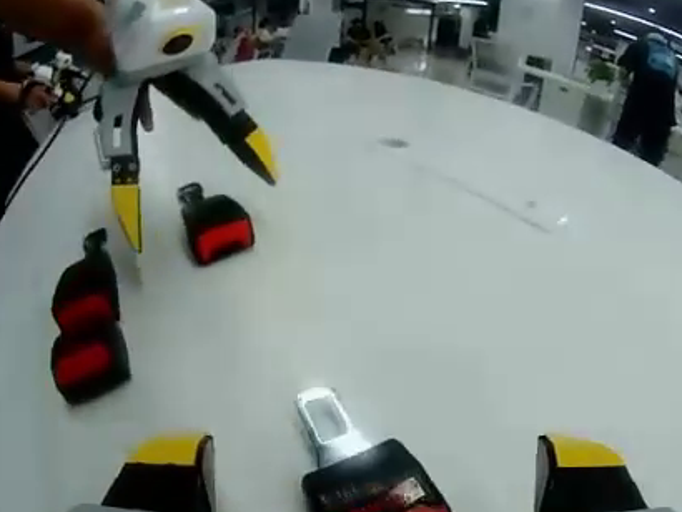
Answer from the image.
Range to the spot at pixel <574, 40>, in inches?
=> 122.4 inches.
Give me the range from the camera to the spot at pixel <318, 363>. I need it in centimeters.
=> 20.0 centimeters.
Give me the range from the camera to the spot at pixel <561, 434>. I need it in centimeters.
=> 15.1 centimeters.
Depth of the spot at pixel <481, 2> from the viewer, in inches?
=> 147.7 inches.
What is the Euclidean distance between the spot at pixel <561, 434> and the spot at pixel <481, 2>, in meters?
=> 5.503 meters.
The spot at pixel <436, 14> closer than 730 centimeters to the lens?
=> Yes.
